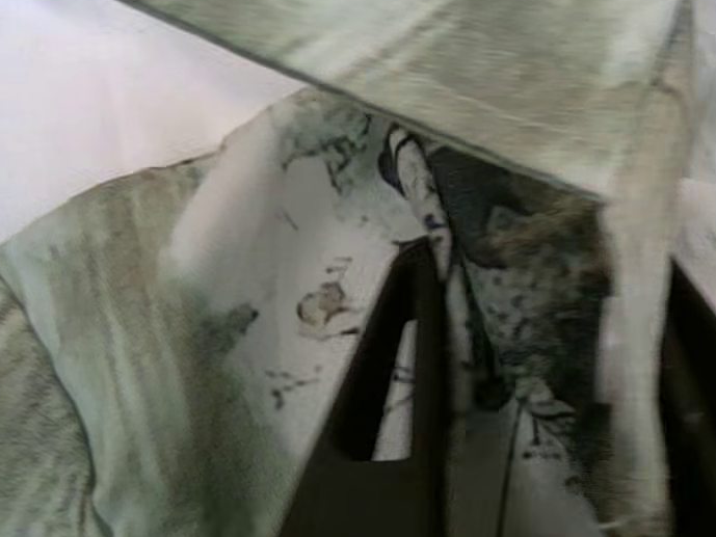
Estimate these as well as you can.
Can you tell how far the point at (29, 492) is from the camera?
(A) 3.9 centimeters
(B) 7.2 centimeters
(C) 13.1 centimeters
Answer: (C) 13.1 centimeters
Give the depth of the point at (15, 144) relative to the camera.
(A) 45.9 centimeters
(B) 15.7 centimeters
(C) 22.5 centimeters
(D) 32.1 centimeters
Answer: (B) 15.7 centimeters
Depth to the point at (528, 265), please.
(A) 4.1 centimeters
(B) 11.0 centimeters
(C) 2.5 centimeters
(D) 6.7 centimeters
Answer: (B) 11.0 centimeters
